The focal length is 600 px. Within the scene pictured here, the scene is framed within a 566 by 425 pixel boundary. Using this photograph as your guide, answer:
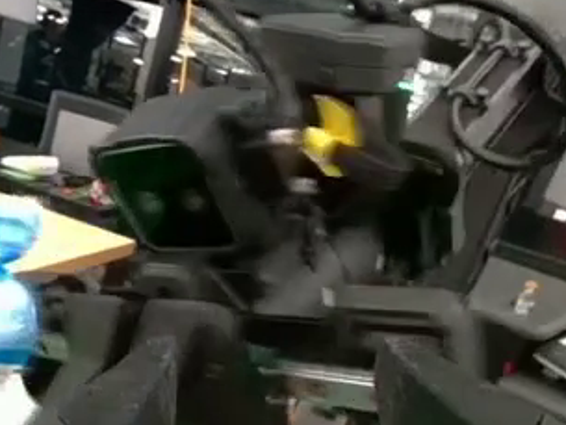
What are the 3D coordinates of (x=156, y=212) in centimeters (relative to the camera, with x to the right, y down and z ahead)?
(-4.5, 0.0, 21.0)

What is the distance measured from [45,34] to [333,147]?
3.62 meters

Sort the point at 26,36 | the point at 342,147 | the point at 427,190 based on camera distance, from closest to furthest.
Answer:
1. the point at 342,147
2. the point at 427,190
3. the point at 26,36

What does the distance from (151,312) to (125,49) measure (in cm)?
350.4

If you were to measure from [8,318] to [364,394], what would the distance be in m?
0.13

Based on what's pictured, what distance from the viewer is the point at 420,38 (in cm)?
24.5

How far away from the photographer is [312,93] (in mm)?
234

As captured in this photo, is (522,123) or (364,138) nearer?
(364,138)

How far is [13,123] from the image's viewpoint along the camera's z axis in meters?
3.40

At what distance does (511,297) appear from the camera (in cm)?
84.7

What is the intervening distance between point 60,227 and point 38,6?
2735mm

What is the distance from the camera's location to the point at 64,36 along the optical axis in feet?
11.21

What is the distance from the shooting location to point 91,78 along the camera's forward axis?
3.44 metres

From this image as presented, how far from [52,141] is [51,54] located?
146.6cm

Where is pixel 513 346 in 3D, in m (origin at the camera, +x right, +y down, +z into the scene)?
(0.288, 0.171, 0.790)

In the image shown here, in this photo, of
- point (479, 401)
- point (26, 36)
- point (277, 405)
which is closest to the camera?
point (479, 401)

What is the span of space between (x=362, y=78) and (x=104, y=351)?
0.13 metres

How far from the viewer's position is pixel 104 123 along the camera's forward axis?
224.1 cm

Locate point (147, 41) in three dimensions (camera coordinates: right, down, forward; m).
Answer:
(-0.771, -0.958, 3.373)

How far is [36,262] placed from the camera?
2.681 ft

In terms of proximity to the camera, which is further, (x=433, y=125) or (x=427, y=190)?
(x=433, y=125)

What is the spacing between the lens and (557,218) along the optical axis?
2.565ft

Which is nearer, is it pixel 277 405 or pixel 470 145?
pixel 277 405
